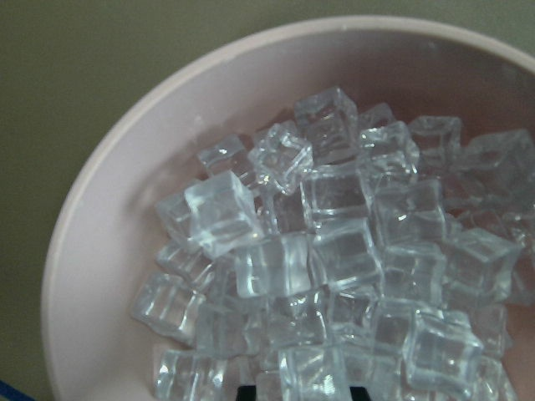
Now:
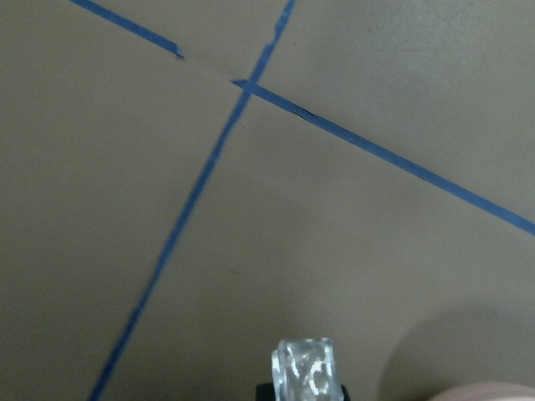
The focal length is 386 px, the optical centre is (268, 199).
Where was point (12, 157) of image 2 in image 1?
out of view
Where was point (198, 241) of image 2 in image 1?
out of view
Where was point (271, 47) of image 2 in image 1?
out of view
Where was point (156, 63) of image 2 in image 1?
out of view
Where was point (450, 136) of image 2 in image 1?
out of view
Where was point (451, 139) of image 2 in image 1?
out of view
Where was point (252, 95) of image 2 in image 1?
out of view
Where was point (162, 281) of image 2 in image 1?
out of view
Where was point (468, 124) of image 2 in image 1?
out of view
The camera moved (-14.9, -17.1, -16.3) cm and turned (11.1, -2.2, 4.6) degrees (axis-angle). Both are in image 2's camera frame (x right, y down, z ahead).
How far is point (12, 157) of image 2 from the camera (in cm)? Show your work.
Same point in image 1: out of view, so can't triangulate
Depth: about 40.8 cm
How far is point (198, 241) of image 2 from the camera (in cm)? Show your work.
Same point in image 1: out of view, so can't triangulate
Depth: about 39.2 cm
